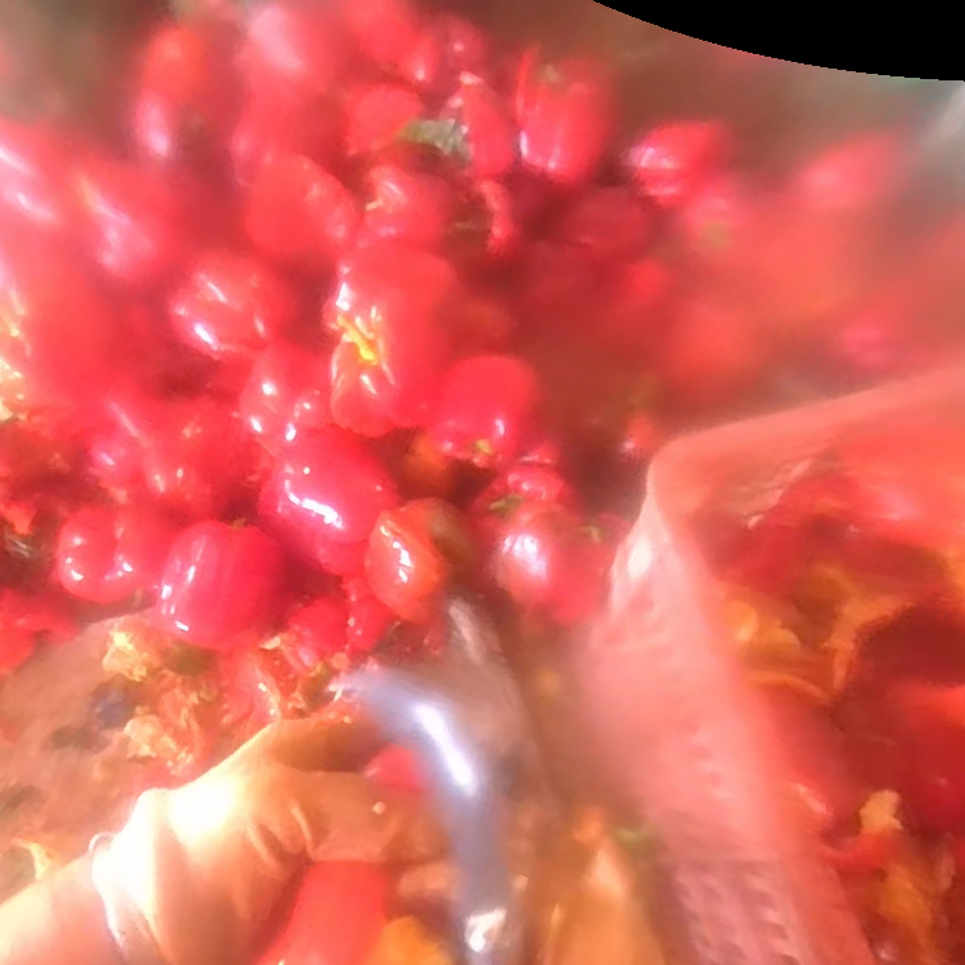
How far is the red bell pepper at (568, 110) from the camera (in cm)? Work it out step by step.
Endpoints: (567, 60), (567, 184)
Actual span ≈ 12.4 cm
Apparent span = 184 − 60 = 124 px
Focal length ≈ 760 px
Distance from the camera = focal length × actual span ÷ apparent span = 760 × 12.4 ÷ 124 = 76.0 cm
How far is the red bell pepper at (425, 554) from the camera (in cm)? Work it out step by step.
Endpoints: (450, 506), (382, 604)
Actual span ≈ 9.8 cm
Apparent span = √((450 − 382)² + (604 − 506)²) = 119 px
Distance from the camera = focal length × actual span ÷ apparent span = 760 × 9.8 ÷ 119 = 62.6 cm
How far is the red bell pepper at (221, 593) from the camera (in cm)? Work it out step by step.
Endpoints: (217, 521), (217, 650)
Actual span ≈ 10.7 cm
Apparent span = 650 − 521 = 129 px
Distance from the camera = focal length × actual span ÷ apparent span = 760 × 10.7 ÷ 129 = 63.0 cm
